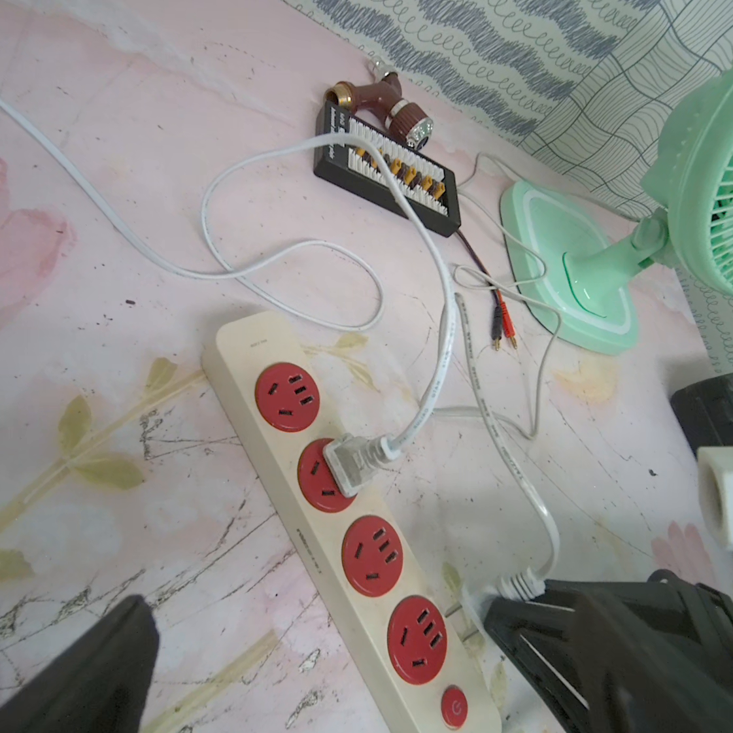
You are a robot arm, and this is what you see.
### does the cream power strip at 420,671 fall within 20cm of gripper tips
yes

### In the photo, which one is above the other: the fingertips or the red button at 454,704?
the fingertips

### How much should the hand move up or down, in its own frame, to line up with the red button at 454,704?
down by 15.6cm

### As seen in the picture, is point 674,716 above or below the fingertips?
below

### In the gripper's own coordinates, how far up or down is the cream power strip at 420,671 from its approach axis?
down by 13.7cm

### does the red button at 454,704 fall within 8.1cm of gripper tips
no

